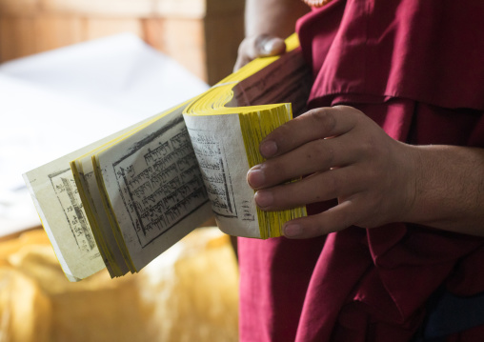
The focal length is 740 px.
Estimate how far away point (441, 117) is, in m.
0.748
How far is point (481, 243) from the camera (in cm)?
76.3
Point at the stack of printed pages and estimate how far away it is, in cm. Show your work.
Location: (170, 172)
Edges: (52, 244), (310, 84)
Span in pixels = √((310 - 52)² + (244 - 84)²) = 304 px
Actual span ≈ 28.0 cm
Distance from the camera = focal length × actual span / span in pixels = 740 × 28.0 / 304 = 68.2 cm
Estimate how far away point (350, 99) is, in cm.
77.3
